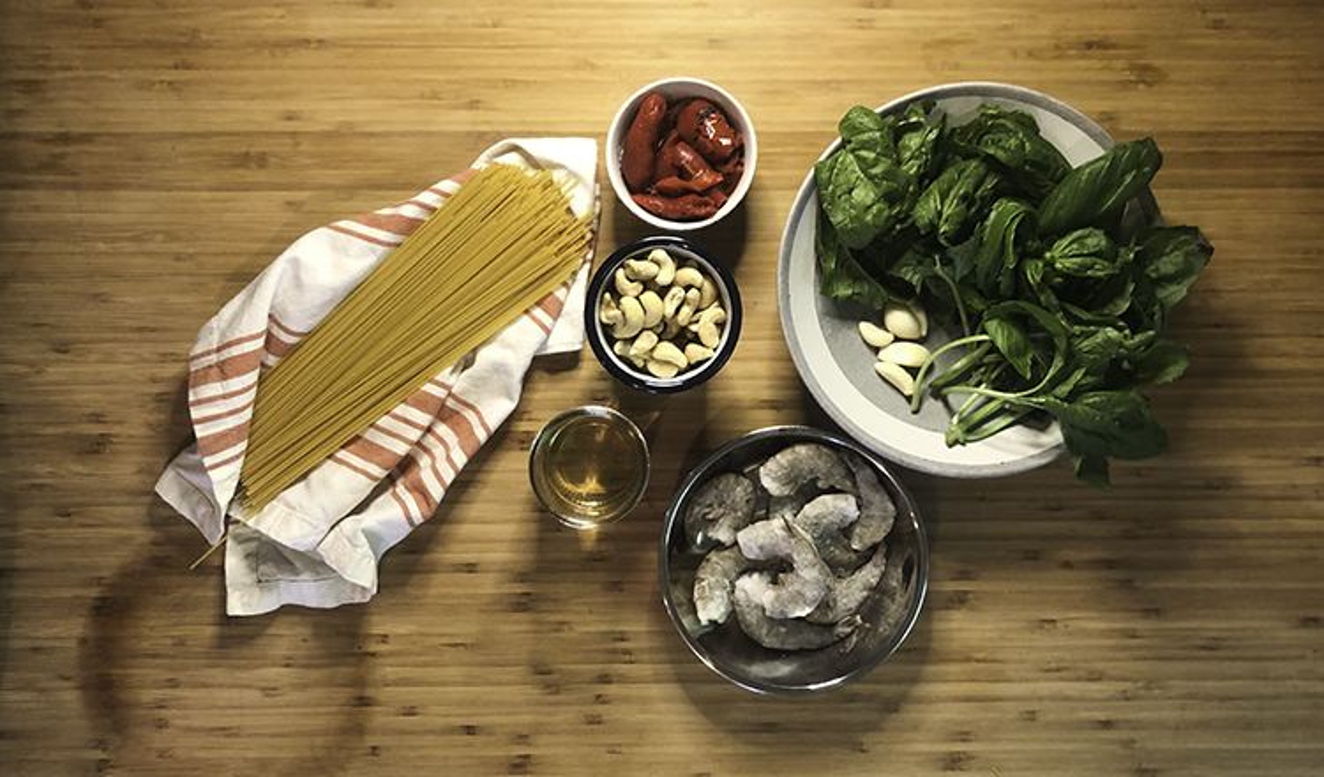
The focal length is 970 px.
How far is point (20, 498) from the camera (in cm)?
58.6
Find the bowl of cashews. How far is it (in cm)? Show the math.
Location: (662, 315)
Opposite edges: (585, 318), (740, 309)
Apparent span = √((740 - 585)² + (318 - 309)²) = 155 px
Actual span ≈ 8.5 cm
Distance = focal length · actual span / apparent span = 970 · 8.5 / 155 = 53.2 cm
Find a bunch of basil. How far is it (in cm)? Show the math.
Location: (1015, 271)
Opposite edges: (842, 129), (1164, 433)
Apparent span = √((1164 - 842)² + (433 - 129)²) = 443 px
Actual span ≈ 22.1 cm
Distance = focal length · actual span / apparent span = 970 · 22.1 / 443 = 48.4 cm
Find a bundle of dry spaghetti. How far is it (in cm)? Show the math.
Location: (412, 320)
Opposite edges: (239, 500), (564, 189)
Apparent span = √((564 - 239)² + (500 - 189)²) = 450 px
Actual span ≈ 25.6 cm
Distance = focal length · actual span / apparent span = 970 · 25.6 / 450 = 55.2 cm
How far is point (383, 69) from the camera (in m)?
0.576
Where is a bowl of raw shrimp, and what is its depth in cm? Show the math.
Location: (793, 560)
Opposite edges: (687, 475), (899, 645)
Apparent span = √((899 - 687)² + (645 - 475)²) = 272 px
Actual span ≈ 15.2 cm
Distance = focal length · actual span / apparent span = 970 · 15.2 / 272 = 54.2 cm
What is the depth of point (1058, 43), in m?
0.575
